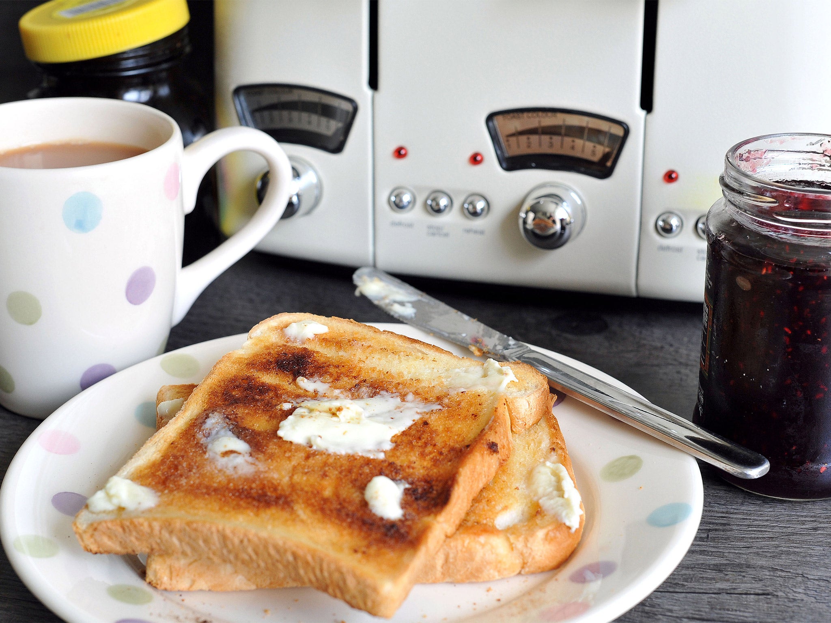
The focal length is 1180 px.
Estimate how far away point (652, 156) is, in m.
0.46
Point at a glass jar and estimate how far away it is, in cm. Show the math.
Location: (137, 82)
Edge pixels: (37, 67), (207, 95)
Apparent span = √((207 - 37)² + (95 - 67)²) = 172 px
Real span ≈ 7.1 cm
Distance = focal length · real span / apparent span = 1180 · 7.1 / 172 = 48.7 cm
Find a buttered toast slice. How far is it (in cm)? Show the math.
Location: (319, 460)
Edge pixels: (73, 527), (545, 400)
Apparent span = √((545 - 73)² + (527 - 400)²) = 489 px
Real span ≈ 14.6 cm
Distance = focal length · real span / apparent span = 1180 · 14.6 / 489 = 35.2 cm
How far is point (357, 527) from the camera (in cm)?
33.1
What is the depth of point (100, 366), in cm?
42.2
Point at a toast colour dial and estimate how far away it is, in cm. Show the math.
Location: (557, 140)
Edge pixels: (490, 134), (621, 146)
Apparent span = √((621 - 490)² + (146 - 134)²) = 132 px
Real span ≈ 5.2 cm
Distance = focal length · real span / apparent span = 1180 · 5.2 / 132 = 46.5 cm
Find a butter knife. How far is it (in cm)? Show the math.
Location: (555, 373)
Edge pixels: (352, 277), (765, 473)
Apparent span = √((765 - 352)² + (473 - 277)²) = 457 px
Real span ≈ 15.8 cm
Distance = focal length · real span / apparent span = 1180 · 15.8 / 457 = 40.8 cm
